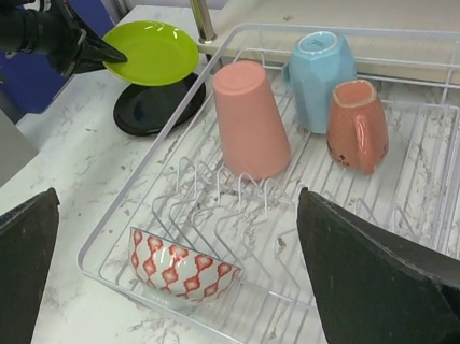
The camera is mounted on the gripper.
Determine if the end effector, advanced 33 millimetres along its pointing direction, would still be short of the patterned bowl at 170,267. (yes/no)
yes
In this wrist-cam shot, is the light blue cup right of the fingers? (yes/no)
yes
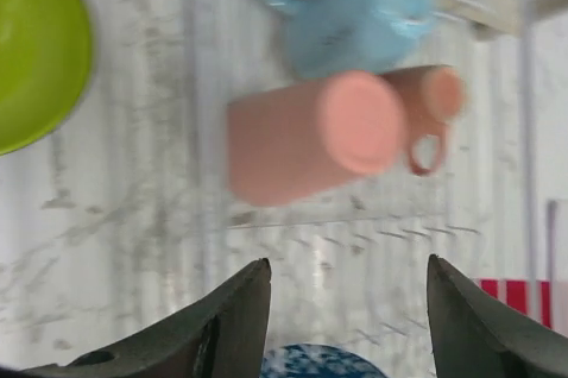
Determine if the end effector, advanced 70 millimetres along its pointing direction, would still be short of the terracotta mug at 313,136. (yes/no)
yes
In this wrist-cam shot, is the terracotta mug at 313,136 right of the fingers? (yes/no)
no
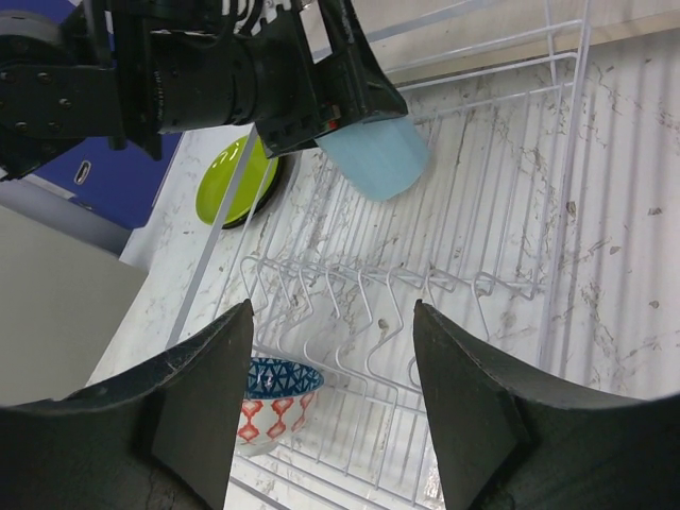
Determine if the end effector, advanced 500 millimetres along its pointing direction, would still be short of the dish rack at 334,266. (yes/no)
no
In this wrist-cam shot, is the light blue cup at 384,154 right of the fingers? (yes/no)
yes
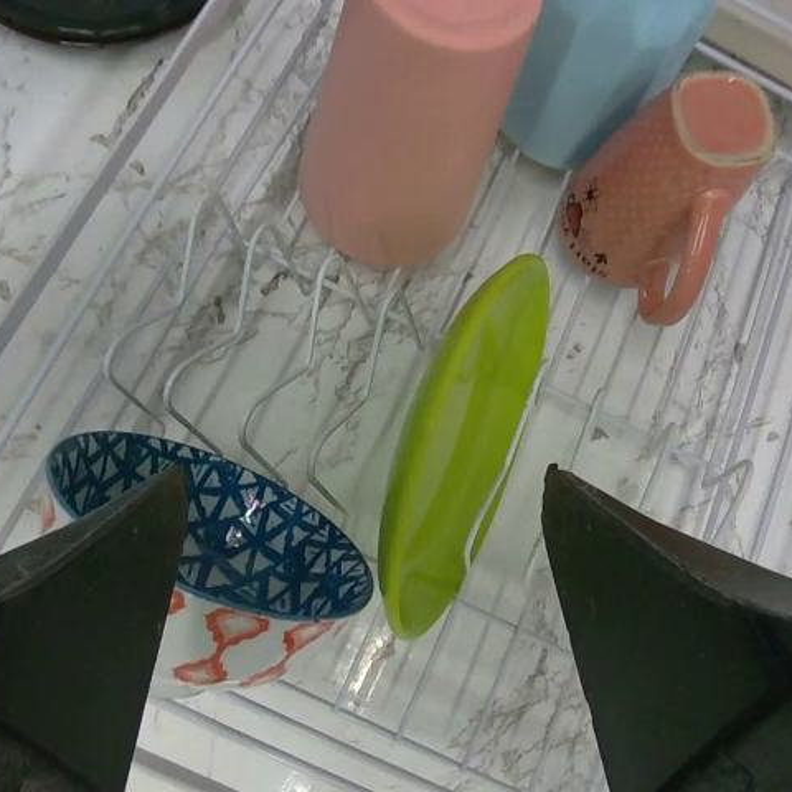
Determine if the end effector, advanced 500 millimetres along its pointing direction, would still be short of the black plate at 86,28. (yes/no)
no
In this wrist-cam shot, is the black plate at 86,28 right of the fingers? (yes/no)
no
